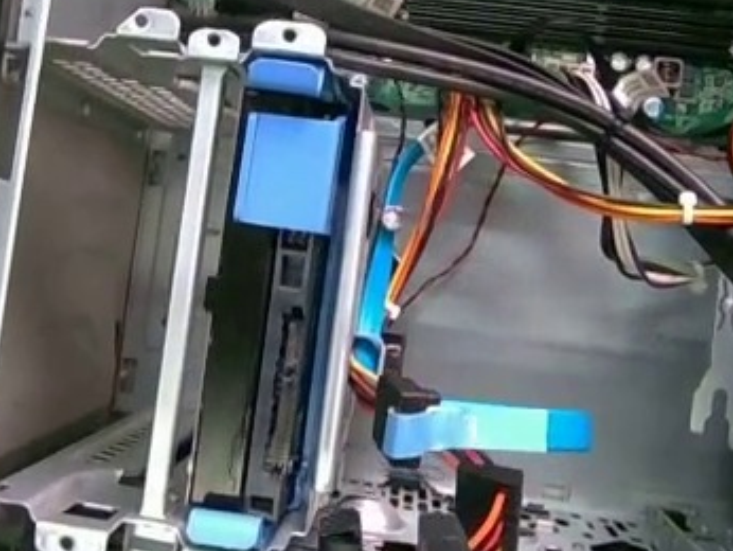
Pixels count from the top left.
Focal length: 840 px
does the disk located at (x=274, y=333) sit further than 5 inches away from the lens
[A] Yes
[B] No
A
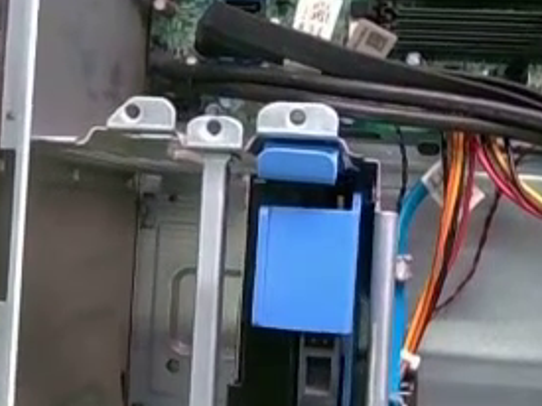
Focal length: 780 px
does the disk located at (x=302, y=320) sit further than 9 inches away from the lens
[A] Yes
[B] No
B
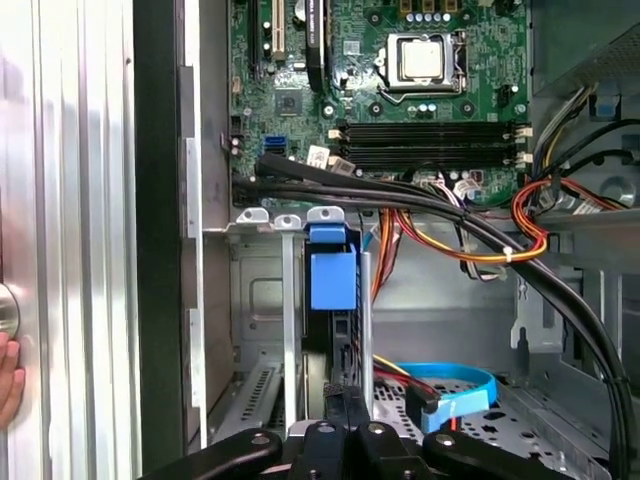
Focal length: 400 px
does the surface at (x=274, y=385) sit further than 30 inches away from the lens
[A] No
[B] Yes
A
